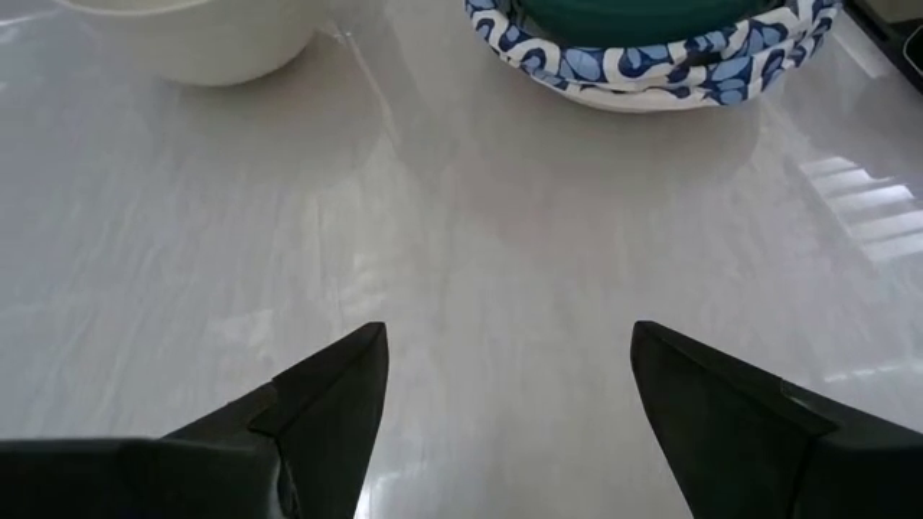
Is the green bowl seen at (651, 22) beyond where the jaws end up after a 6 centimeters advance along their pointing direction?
Yes
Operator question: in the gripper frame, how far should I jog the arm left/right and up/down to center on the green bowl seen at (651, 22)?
7.2 centimeters right, then 8.7 centimeters up
